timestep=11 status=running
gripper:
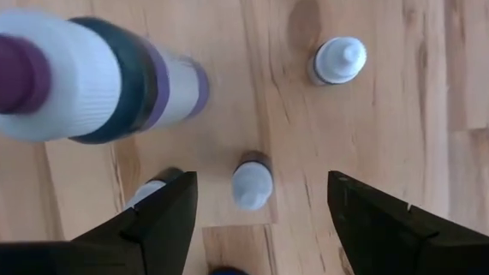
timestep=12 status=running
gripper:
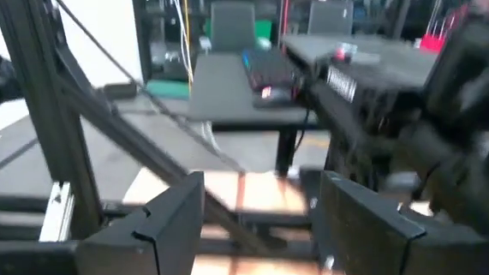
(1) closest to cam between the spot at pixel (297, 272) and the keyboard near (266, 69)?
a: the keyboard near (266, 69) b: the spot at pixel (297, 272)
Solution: b: the spot at pixel (297, 272)
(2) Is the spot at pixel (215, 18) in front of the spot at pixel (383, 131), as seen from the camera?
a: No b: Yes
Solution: a: No
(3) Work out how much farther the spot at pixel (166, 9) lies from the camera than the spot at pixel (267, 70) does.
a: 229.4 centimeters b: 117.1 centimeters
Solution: a: 229.4 centimeters
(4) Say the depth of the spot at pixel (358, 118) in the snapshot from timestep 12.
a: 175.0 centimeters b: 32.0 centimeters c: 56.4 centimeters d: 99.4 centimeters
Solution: b: 32.0 centimeters
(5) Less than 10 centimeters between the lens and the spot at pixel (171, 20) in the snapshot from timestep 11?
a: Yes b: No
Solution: b: No
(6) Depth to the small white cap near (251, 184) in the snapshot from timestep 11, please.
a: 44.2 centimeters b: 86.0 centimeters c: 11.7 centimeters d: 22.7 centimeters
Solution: c: 11.7 centimeters
